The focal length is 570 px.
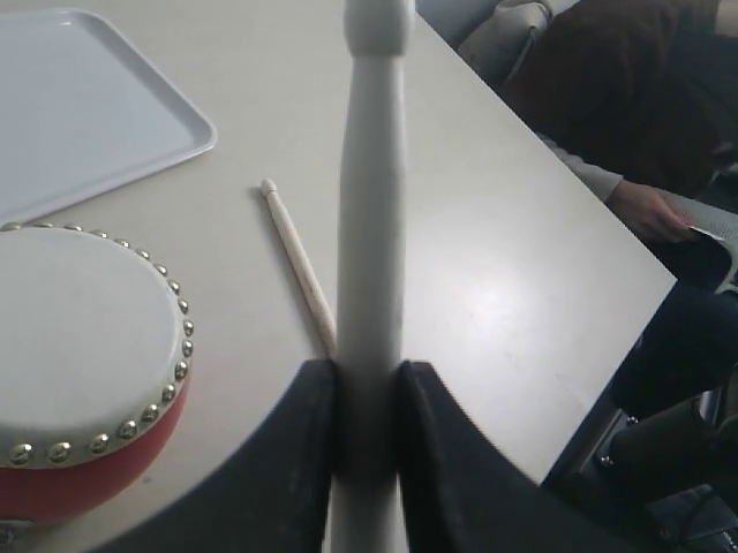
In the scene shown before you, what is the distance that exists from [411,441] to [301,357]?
0.347m

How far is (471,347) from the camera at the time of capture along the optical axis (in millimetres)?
534

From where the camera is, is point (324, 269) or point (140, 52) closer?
point (324, 269)

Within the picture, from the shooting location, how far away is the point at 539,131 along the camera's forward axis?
1106 mm

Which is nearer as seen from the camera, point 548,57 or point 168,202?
point 168,202

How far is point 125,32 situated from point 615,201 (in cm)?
84.1

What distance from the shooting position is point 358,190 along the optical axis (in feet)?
0.348

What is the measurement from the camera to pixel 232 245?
469mm

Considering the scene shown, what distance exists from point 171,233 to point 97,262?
17.9 cm

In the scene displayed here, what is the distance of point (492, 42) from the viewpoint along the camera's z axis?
3.762 feet

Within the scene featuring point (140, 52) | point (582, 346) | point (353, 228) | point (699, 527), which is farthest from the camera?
point (582, 346)

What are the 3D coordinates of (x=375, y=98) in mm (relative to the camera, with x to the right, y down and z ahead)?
(2, -28, 106)

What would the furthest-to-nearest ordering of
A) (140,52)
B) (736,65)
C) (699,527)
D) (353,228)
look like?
(736,65)
(140,52)
(699,527)
(353,228)

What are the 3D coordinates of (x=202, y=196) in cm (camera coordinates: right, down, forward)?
(-14.1, -4.7, 48.7)

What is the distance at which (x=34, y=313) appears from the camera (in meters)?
0.241

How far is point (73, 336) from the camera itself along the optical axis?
0.798ft

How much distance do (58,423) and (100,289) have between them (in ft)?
0.210

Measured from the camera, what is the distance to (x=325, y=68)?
71.7cm

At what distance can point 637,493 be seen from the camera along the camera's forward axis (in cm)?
47.6

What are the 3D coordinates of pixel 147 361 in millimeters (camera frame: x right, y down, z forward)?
(-98, 49, 255)

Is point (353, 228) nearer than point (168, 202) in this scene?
Yes

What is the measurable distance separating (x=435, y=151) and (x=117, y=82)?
376 mm

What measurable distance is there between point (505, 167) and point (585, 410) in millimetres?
358
